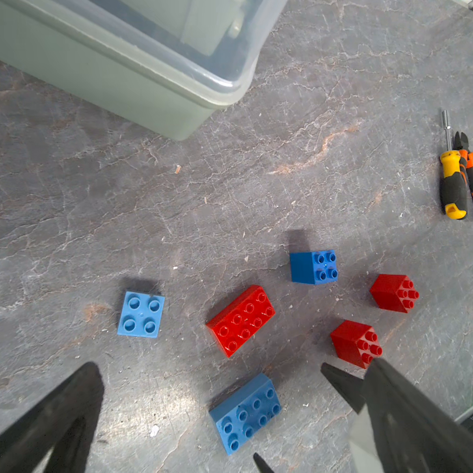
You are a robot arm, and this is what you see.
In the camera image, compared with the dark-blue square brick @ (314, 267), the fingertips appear lower.
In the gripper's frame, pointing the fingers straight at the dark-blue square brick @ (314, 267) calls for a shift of 9 centimeters right and 7 centimeters down.
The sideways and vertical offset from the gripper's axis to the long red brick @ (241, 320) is 1 centimeter right and 10 centimeters down.
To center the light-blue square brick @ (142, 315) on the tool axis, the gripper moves 7 centimeters left and 7 centimeters down.
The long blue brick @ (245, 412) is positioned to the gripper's right.
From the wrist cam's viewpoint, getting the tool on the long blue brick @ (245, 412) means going down.
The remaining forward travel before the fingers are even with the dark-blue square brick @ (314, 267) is 17 centimeters.
